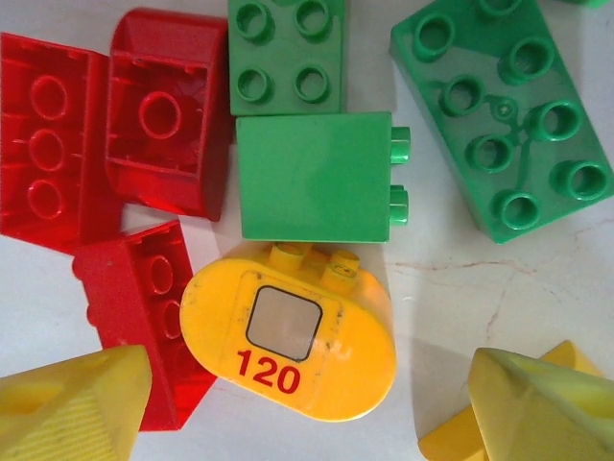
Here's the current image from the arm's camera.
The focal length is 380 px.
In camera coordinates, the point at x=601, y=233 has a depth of 11.2 centimetres.
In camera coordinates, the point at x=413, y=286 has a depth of 12.6 centimetres.
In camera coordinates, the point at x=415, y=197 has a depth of 12.0 centimetres.
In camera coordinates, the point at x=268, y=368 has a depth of 10.6 centimetres.
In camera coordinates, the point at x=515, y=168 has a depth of 9.5 centimetres.
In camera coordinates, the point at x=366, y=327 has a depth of 9.9 centimetres.
